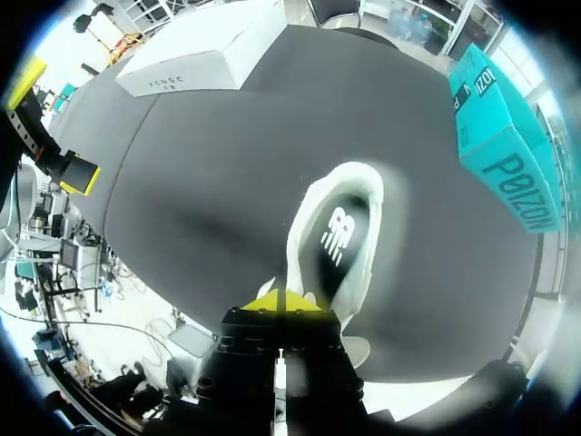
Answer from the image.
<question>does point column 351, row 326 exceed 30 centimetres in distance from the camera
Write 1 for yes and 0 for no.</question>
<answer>0</answer>
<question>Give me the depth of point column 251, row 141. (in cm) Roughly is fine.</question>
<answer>The camera is 28 centimetres from point column 251, row 141.</answer>
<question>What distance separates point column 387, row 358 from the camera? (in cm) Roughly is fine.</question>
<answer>The depth is 22 centimetres.</answer>
